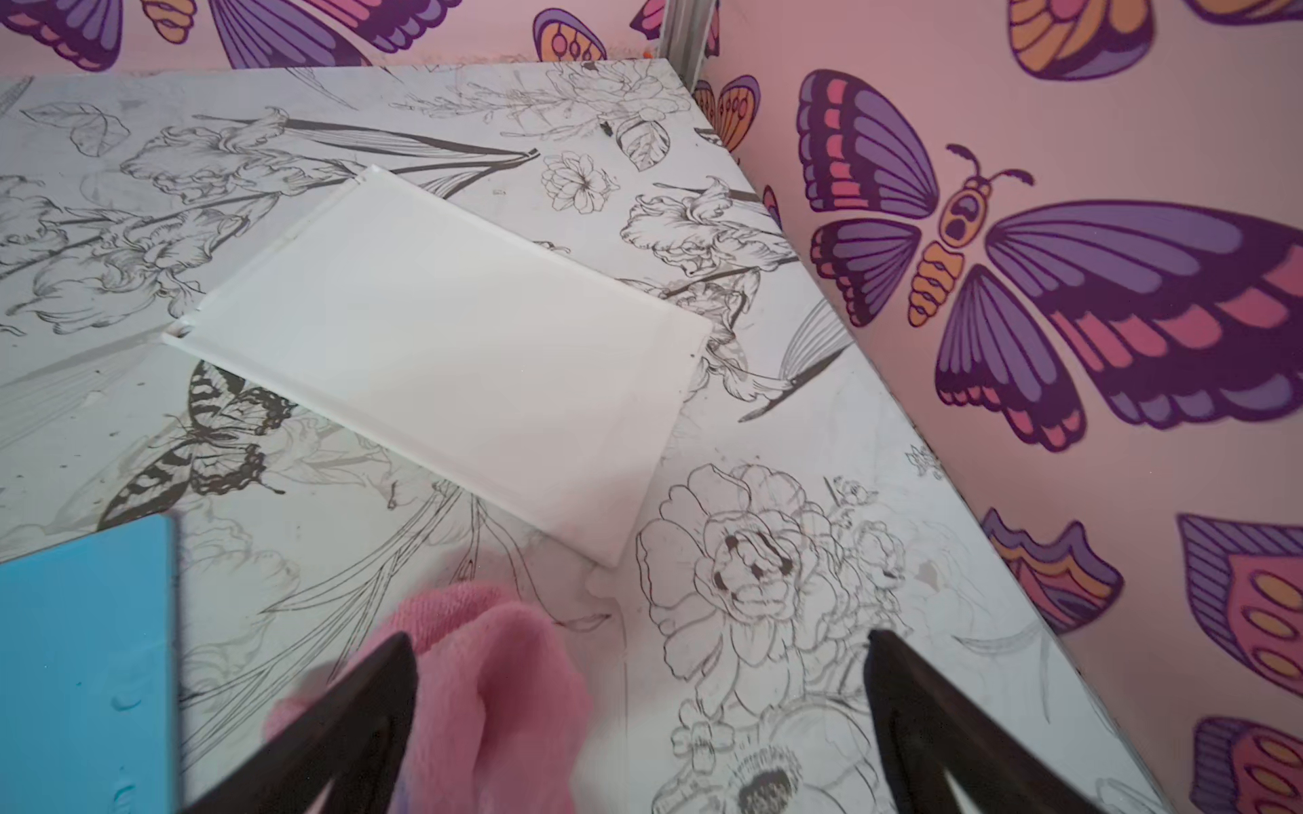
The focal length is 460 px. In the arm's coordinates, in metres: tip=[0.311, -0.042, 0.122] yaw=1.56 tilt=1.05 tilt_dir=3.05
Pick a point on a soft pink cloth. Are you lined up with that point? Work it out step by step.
Soft pink cloth: pixel (455, 761)
Going straight down, the gripper lands at: (607, 691)
Error right in the picture: about -0.046 m
Error up in the picture: about -0.018 m
Picture right, in the arm's axes = (cos(yaw), sin(yaw)) = (cos(1.56), sin(1.56)) = (0.011, 1.000)
Picture up, in the arm's axes = (-sin(yaw), cos(yaw)) = (-1.000, 0.011)
Move = error right * picture right + error up * picture up = -0.046 * (0.011, 1.000) + (-0.018) * (-1.000, 0.011) = (0.017, -0.046) m
Goal = tip + move = (0.311, -0.042) + (0.017, -0.046) = (0.328, -0.088) m
Distance to move = sqrt(0.017^2 + (-0.046)^2) = 0.049 m
Lined up (within 0.02 m)? 0.049 >= 0.02, so no
